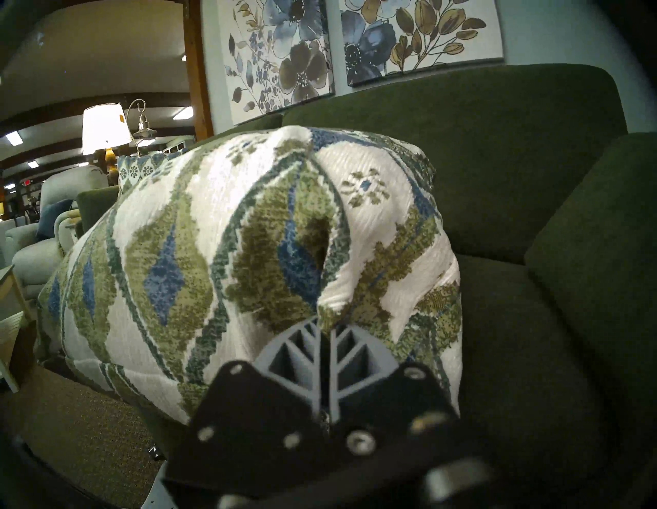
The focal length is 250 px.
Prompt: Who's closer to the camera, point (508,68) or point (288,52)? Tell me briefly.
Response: Comparing point (508,68) and point (288,52), the smaller distance from the camera belongs to point (508,68).

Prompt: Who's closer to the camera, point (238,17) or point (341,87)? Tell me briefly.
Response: Comparing point (238,17) and point (341,87), the smaller distance from the camera belongs to point (341,87).

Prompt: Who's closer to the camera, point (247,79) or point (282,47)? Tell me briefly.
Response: Comparing point (247,79) and point (282,47), the smaller distance from the camera belongs to point (282,47).

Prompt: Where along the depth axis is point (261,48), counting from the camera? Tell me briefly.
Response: From the viewpoint of this photo, point (261,48) is 1202 mm away.

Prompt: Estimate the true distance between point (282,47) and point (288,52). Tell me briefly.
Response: The actual distance between point (282,47) and point (288,52) is close to 51 mm.

